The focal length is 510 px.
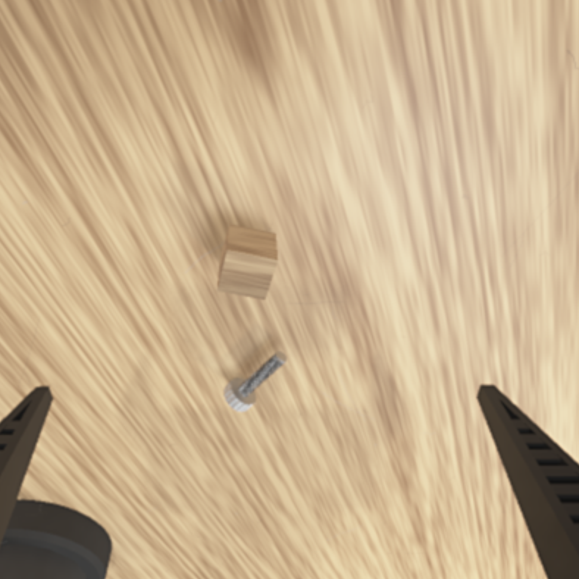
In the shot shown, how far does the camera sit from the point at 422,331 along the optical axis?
22.3 centimetres

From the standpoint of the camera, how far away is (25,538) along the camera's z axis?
0.893ft

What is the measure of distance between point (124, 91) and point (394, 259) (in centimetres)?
11.4

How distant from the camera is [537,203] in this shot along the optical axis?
0.619 feet

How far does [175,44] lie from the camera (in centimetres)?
14.8

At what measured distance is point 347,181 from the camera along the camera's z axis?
0.178m

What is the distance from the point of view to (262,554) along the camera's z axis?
33.3cm

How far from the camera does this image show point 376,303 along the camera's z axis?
0.212 metres

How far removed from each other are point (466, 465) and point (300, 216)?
0.178m

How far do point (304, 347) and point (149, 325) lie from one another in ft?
0.222

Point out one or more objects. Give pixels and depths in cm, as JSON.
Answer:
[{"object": "bolt", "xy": [244, 388], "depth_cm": 22.6}, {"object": "block", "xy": [247, 262], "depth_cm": 17.5}]

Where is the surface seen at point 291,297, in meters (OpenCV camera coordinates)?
(0.001, 0.003, 0.208)

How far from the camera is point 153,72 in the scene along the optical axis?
5.98 inches

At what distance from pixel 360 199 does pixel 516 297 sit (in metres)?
0.081

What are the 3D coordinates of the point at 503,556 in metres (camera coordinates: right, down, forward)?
(0.136, 0.170, 0.346)
